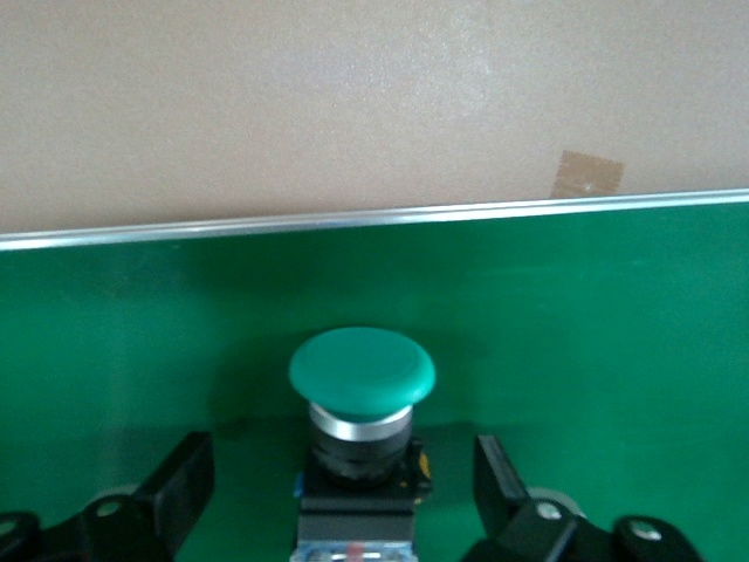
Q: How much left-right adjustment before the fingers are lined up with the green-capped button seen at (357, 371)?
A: right by 0.5 cm
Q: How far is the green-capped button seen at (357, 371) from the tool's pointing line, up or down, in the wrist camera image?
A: up by 3.8 cm
